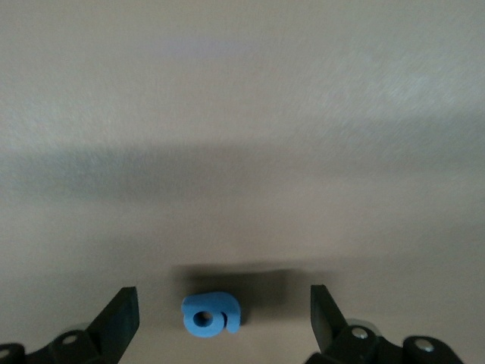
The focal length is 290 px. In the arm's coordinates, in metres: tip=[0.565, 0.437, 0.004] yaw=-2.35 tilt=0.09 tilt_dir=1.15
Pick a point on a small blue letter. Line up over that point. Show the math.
Small blue letter: pixel (211, 315)
Going straight down, the gripper lands at: (226, 283)
Offset right in the picture ≈ -0.009 m
Offset up in the picture ≈ -0.019 m
Picture right, in the arm's axes = (cos(yaw), sin(yaw)) = (cos(-2.35), sin(-2.35)) = (-0.703, -0.711)
Picture up, in the arm's axes = (-sin(yaw), cos(yaw)) = (0.711, -0.703)
Move = offset right × picture right + offset up × picture up = -0.009 × (-0.703, -0.711) + (-0.019) × (0.711, -0.703) = (-0.007, 0.020) m
Goal = tip + move = (0.565, 0.437) + (-0.007, 0.020) = (0.558, 0.457) m
Distance to move = √((-0.007)² + 0.020²) = 0.021 m
Lined up before moving (within 0.02 m)? 0.021 ≥ 0.02, so no
